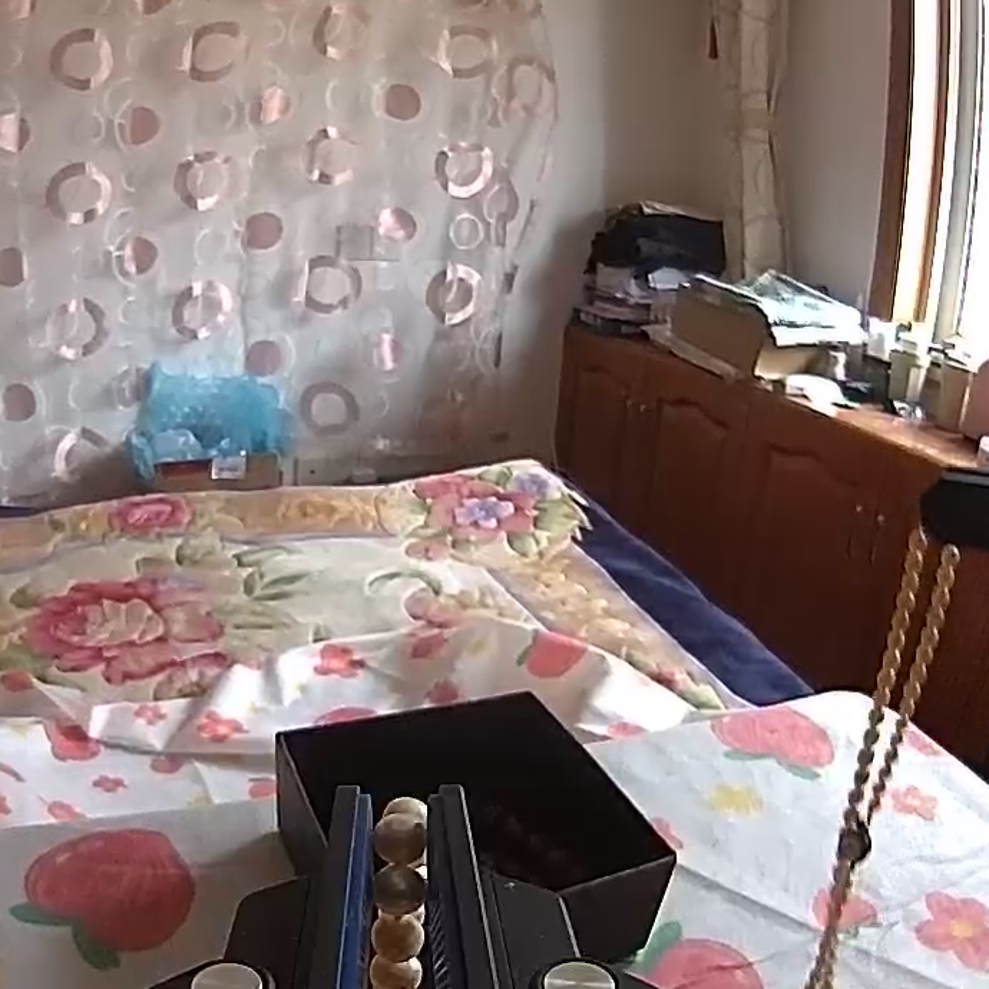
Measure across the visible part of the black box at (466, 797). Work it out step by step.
True span ≈ 17.6 cm
Opposite edges: (275, 740), (673, 860)
Span in the image = √((673 − 275)² + (860 − 740)²) = 416 px
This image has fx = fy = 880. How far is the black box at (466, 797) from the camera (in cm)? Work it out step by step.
Depth = focal length × true span / span in the image = 880 × 17.6 / 416 = 37.2 cm
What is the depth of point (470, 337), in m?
2.24
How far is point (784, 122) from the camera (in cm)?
193.0
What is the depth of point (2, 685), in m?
0.95
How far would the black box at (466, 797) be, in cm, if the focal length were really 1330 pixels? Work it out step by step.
Depth = focal length × true span / span in the image = 1330 × 17.6 / 416 = 56.3 cm
